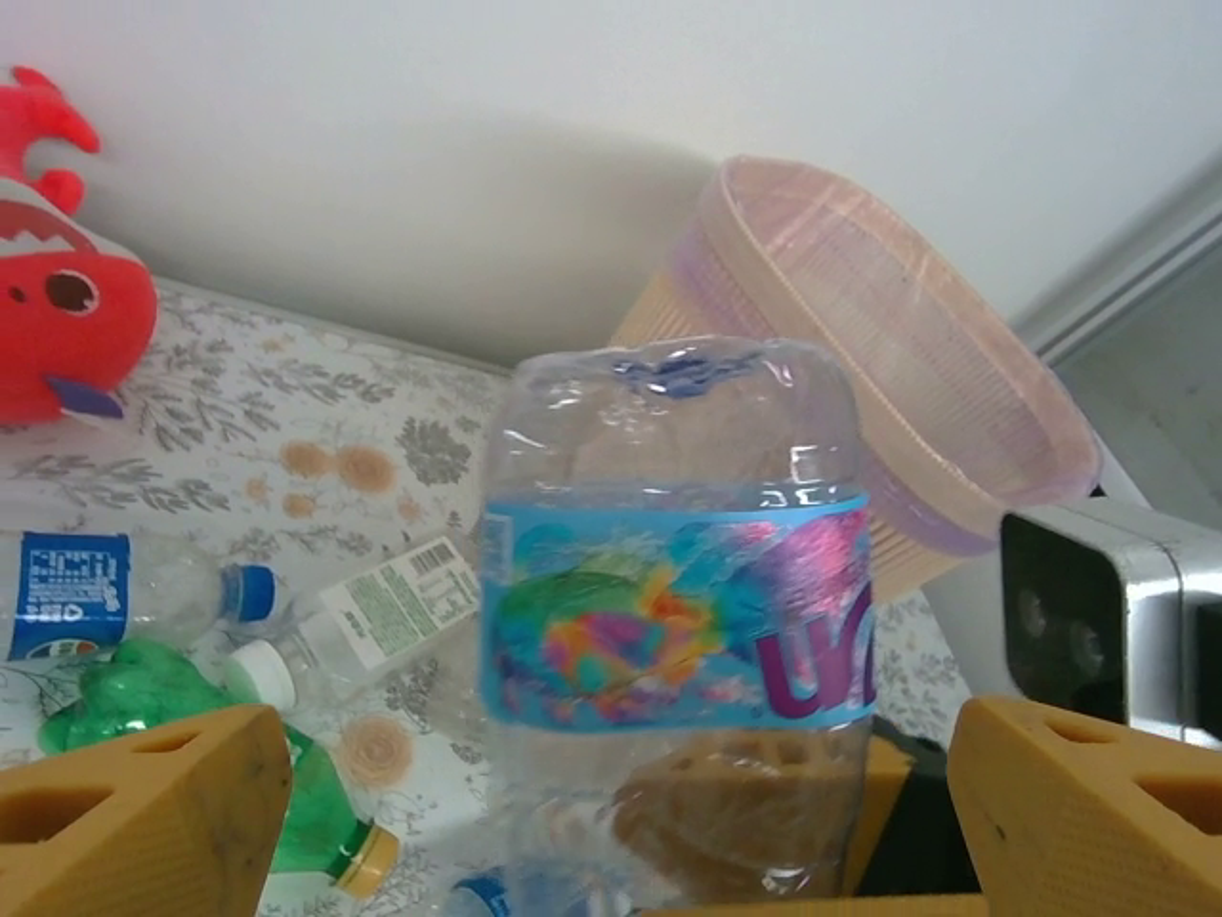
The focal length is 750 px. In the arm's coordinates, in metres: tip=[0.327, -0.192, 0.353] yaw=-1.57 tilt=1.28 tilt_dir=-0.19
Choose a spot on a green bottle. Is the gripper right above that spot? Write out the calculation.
Green bottle: pixel (149, 686)
Where the gripper would land: below the picture
Offset right in the picture ≈ -0.064 m
Offset up in the picture ≈ 0.121 m
Picture right, in the arm's axes = (cos(yaw), sin(yaw)) = (cos(-1.57), sin(-1.57)) = (0.001, -1.000)
Picture up, in the arm's axes = (-sin(yaw), cos(yaw)) = (1.000, 0.001)
Move = offset right * picture right + offset up * picture up = -0.064 * (0.001, -1.000) + 0.121 * (1.000, 0.001) = (0.121, 0.064) m
Goal = tip + move = (0.327, -0.192) + (0.121, 0.064) = (0.448, -0.128) m
Distance to move = sqrt(0.121^2 + 0.064^2) = 0.137 m
Lined up (within 0.02 m)? 0.137 >= 0.02, so no
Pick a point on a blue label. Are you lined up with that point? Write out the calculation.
Blue label: pixel (73, 574)
Where the gripper would land: below the picture
Offset right in the picture ≈ -0.112 m
Offset up in the picture ≈ 0.159 m
Picture right, in the arm's axes = (cos(yaw), sin(yaw)) = (cos(-1.57), sin(-1.57)) = (0.001, -1.000)
Picture up, in the arm's axes = (-sin(yaw), cos(yaw)) = (1.000, 0.001)
Move = offset right * picture right + offset up * picture up = -0.112 * (0.001, -1.000) + 0.159 * (1.000, 0.001) = (0.159, 0.112) m
Goal = tip + move = (0.327, -0.192) + (0.159, 0.112) = (0.486, -0.080) m
Distance to move = sqrt(0.159^2 + 0.112^2) = 0.194 m
Lined up (within 0.02 m)? 0.194 >= 0.02, so no
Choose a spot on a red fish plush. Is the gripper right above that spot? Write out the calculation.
Red fish plush: pixel (79, 297)
Where the gripper would land: below the picture
Offset right in the picture ≈ -0.171 m
Offset up in the picture ≈ 0.290 m
Picture right, in the arm's axes = (cos(yaw), sin(yaw)) = (cos(-1.57), sin(-1.57)) = (0.001, -1.000)
Picture up, in the arm's axes = (-sin(yaw), cos(yaw)) = (1.000, 0.001)
Move = offset right * picture right + offset up * picture up = -0.171 * (0.001, -1.000) + 0.290 * (1.000, 0.001) = (0.290, 0.171) m
Goal = tip + move = (0.327, -0.192) + (0.290, 0.171) = (0.617, -0.021) m
Distance to move = sqrt(0.290^2 + 0.171^2) = 0.337 m
Lined up (within 0.02 m)? 0.337 >= 0.02, so no
